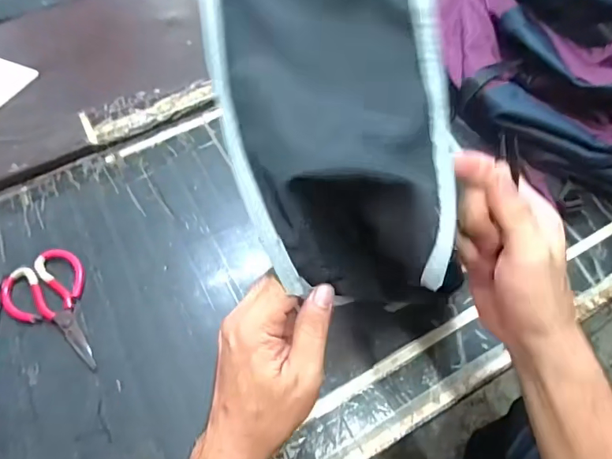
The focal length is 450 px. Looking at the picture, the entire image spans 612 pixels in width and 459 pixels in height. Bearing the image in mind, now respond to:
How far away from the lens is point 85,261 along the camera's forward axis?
2.073 ft

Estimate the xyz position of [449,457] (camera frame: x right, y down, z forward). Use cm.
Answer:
(37.7, 59.4, 112.5)

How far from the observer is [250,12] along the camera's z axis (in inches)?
12.98

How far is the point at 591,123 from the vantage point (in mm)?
618

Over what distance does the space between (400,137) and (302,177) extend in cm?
8.0

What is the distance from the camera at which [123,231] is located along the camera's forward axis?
664mm

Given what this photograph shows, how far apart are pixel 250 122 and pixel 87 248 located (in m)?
0.44

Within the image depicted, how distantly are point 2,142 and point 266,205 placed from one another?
0.65 m

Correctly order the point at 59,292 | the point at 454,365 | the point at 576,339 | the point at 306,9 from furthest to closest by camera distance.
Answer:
1. the point at 59,292
2. the point at 454,365
3. the point at 306,9
4. the point at 576,339

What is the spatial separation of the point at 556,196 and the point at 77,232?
0.68 meters

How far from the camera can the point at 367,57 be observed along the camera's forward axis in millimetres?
321

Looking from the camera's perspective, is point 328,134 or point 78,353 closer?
point 328,134

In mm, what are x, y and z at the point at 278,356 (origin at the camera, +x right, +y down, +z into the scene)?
(-18, 86, 300)

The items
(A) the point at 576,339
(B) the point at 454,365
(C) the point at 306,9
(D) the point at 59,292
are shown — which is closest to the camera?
(A) the point at 576,339

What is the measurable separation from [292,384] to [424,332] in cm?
29.6

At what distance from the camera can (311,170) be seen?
0.28 meters

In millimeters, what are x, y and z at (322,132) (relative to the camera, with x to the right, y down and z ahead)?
(11, -63, 300)

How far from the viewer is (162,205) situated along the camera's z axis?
0.69m

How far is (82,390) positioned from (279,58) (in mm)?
441

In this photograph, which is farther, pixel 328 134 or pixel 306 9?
pixel 306 9

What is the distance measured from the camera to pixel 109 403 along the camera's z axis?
518 mm

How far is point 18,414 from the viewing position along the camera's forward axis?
51.8 centimetres

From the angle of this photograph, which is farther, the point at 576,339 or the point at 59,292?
the point at 59,292
